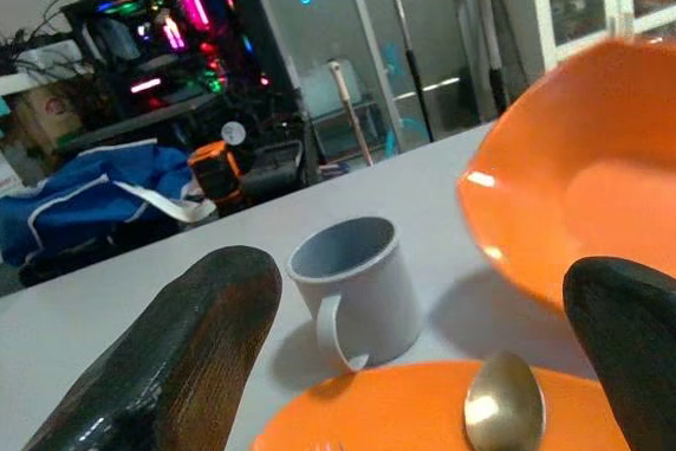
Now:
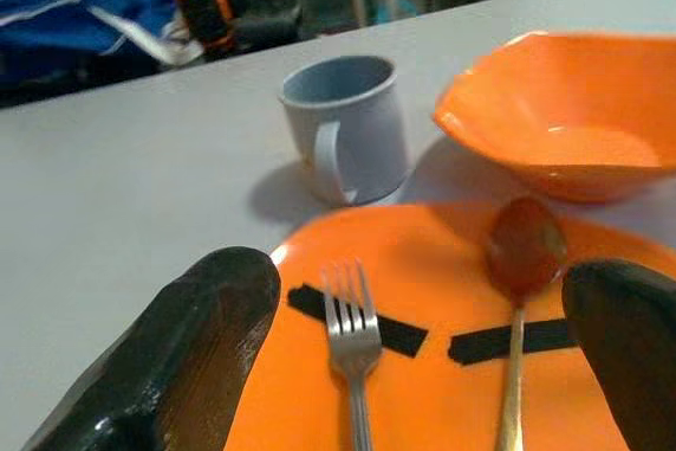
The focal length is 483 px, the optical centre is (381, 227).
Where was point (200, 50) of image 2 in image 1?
[213, 206]
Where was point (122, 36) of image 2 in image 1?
[144, 203]
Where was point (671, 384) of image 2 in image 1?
on the gripper
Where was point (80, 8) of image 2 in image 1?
[108, 185]
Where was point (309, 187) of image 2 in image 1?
[303, 348]
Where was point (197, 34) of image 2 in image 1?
[209, 194]
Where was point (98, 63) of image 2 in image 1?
[124, 229]
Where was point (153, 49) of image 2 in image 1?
[171, 211]
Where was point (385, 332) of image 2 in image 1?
out of view
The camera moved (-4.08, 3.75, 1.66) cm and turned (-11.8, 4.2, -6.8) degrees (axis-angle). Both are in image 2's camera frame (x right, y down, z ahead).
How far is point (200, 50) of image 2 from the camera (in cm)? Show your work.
In image 1: (213, 206)
Lens distortion: small
Corrected for the turn = (213, 206) rotated by (11.8, -4.2, 6.8) degrees = (175, 78)
Parallax in y = 78 - 50 = 28 px
Pixels from centre = 78 - 227 = -149 px
Depth = (focal length × move down - pixels from centre × move ahead) / parallax = (483 × 3.75 - (-149) × 1.66) / 28 = (1811.25 - (-247.34)) / 28 = 2058.59 / 28 = 73.5 cm
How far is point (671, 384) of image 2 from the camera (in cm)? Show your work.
In image 1: it moves with the camera, so can't triangulate
Depth ≈ 6.9 cm
